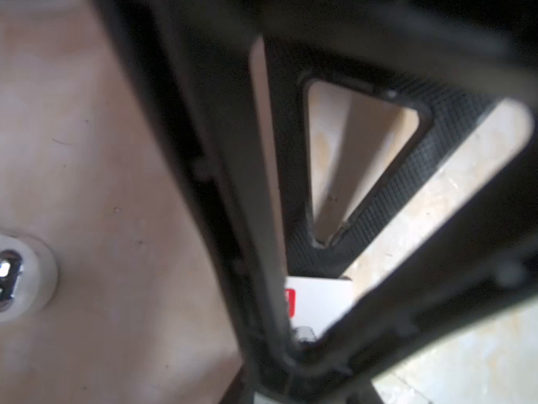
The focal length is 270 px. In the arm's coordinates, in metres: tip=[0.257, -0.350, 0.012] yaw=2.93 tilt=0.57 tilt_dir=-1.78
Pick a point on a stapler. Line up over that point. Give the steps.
Stapler: at (35, 275)
Where the gripper would land: (297, 373)
Error right in the picture ≈ -0.090 m
Error up in the picture ≈ 0.035 m
Picture right, in the arm's axes = (cos(yaw), sin(yaw)) = (cos(2.93), sin(2.93)) = (-0.978, 0.210)
Picture up, in the arm's axes = (-sin(yaw), cos(yaw)) = (-0.210, -0.978)
Move = error right × picture right + error up × picture up = -0.090 × (-0.978, 0.210) + 0.035 × (-0.210, -0.978) = (0.081, -0.053) m
Target = tip + move = (0.257, -0.350) + (0.081, -0.053) = (0.338, -0.403) m
Distance to move = √(0.081² + (-0.053)²) = 0.097 m
Lined up to begin with (within 0.02 m)? 0.097 ≥ 0.02, so no
